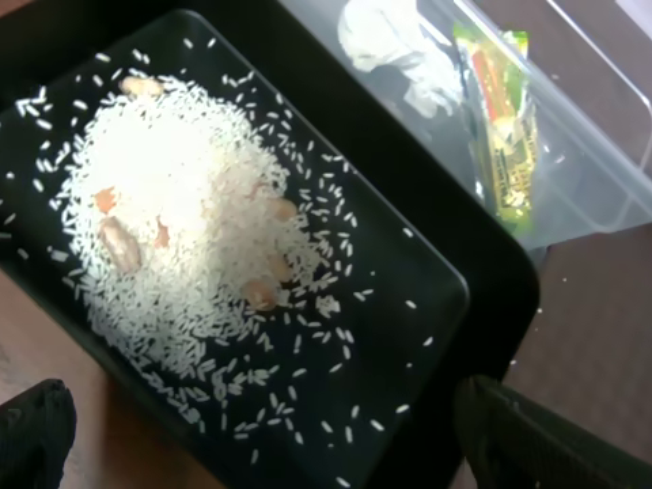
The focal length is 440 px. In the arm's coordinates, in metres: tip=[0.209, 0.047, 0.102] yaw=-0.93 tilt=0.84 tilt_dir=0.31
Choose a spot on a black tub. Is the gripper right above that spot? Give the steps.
Black tub: at (453, 265)
Where the gripper would land: (171, 398)
Offset right in the picture ≈ 0.162 m
Offset up in the picture ≈ 0.076 m
Picture right, in the arm's axes = (cos(yaw), sin(yaw)) = (cos(-0.93), sin(-0.93)) = (0.598, -0.802)
Picture up, in the arm's axes = (-sin(yaw), cos(yaw)) = (0.802, 0.598)
Move = offset right × picture right + offset up × picture up = 0.162 × (0.598, -0.802) + 0.076 × (0.802, 0.598) = (0.158, -0.084) m
Target = tip + move = (0.209, 0.047) + (0.158, -0.084) = (0.367, -0.037) m
Length of the move = √(0.158² + (-0.084)²) = 0.179 m
Lined up (within 0.02 m)? 0.179 ≥ 0.02, so no
